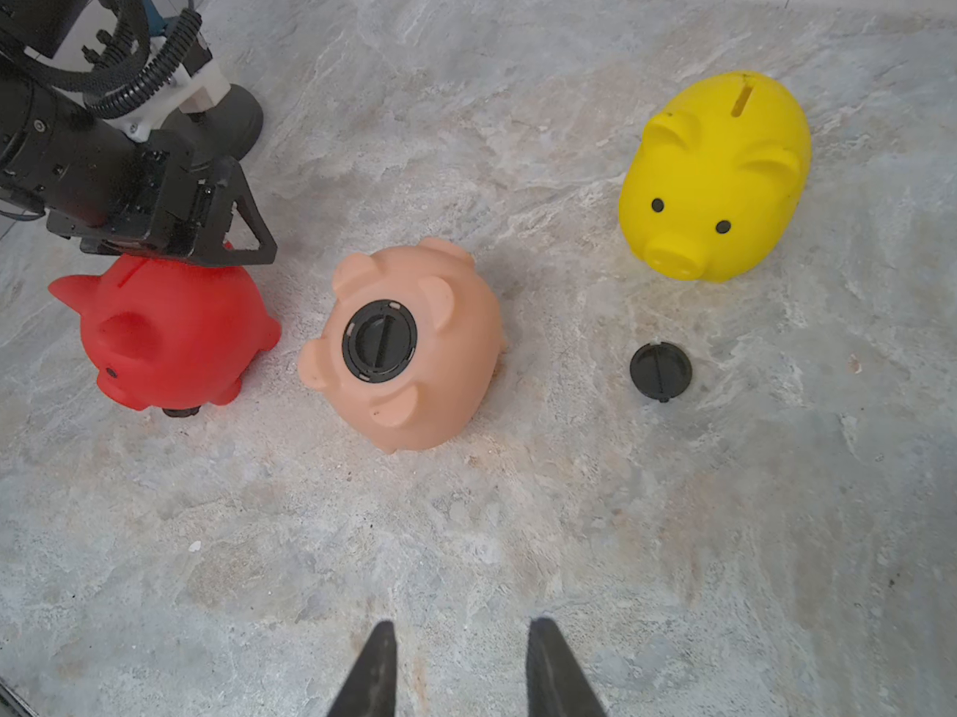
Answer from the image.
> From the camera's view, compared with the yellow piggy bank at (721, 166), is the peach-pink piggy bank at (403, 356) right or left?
left
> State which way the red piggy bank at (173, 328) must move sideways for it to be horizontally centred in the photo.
right
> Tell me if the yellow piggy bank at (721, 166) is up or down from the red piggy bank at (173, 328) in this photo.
up
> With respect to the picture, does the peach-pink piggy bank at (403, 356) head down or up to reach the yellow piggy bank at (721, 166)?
up
